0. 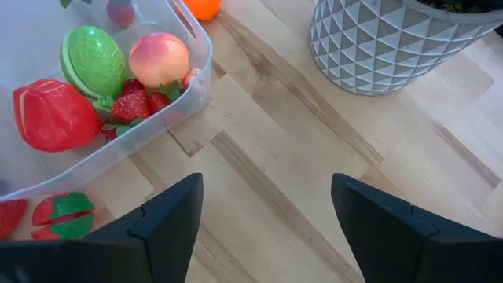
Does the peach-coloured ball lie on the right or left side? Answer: left
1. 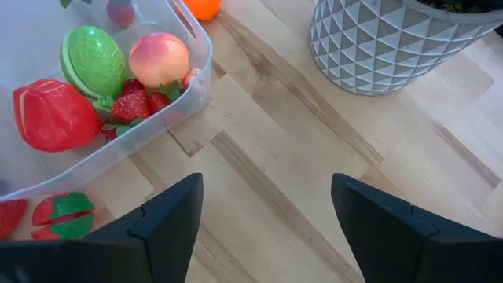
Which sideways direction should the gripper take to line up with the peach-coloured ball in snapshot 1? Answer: left
